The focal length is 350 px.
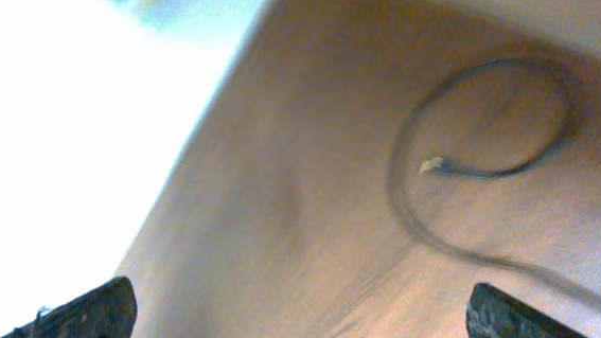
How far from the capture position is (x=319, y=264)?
43.4 centimetres

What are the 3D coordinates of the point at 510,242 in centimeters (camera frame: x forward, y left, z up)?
(33.7, -20.9, -7.3)

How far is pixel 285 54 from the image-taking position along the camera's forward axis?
1.739ft

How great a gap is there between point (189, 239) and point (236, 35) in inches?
13.82

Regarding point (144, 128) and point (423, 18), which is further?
point (144, 128)

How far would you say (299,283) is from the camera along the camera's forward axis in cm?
44.3

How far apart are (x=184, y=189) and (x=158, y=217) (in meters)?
0.08

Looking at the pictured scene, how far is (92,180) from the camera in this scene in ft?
1.80

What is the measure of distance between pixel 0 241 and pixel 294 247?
43.1 cm

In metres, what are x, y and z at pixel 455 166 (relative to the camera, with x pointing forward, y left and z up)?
(0.377, -0.171, 0.002)

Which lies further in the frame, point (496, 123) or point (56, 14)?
point (56, 14)

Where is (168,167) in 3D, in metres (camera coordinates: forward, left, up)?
(0.616, 0.236, 0.002)

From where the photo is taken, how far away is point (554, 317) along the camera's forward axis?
308 millimetres

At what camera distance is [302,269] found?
44.4cm

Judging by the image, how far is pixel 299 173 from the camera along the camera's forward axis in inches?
18.70

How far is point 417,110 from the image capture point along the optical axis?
41.1 centimetres

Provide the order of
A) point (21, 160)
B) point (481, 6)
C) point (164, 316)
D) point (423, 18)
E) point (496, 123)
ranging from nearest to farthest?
point (496, 123)
point (481, 6)
point (423, 18)
point (21, 160)
point (164, 316)

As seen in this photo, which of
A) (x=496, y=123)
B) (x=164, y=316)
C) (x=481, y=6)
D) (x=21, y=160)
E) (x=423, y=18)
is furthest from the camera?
(x=164, y=316)

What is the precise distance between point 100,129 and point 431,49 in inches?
18.80

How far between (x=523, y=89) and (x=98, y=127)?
556 millimetres

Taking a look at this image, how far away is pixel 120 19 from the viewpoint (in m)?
0.45

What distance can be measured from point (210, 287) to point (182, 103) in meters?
0.31

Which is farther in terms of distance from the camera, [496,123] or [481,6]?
[481,6]
